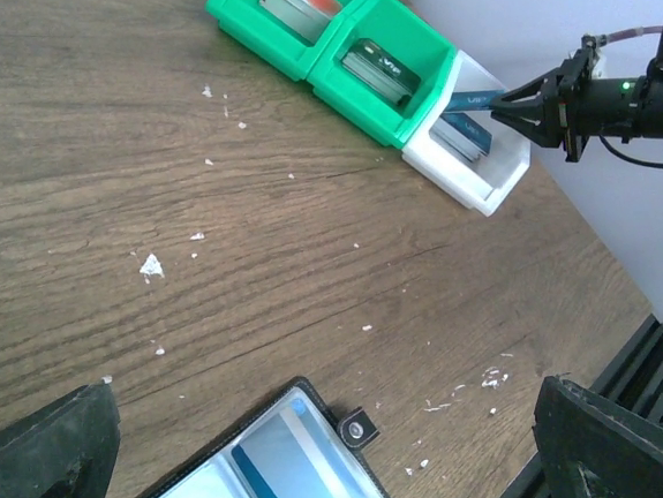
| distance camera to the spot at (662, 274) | 65.6 cm. |
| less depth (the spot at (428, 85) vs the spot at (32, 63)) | The spot at (32, 63). |
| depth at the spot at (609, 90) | 43.4 cm. |
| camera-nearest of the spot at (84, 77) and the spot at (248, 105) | The spot at (84, 77). |
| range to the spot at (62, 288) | 26.2 cm. |
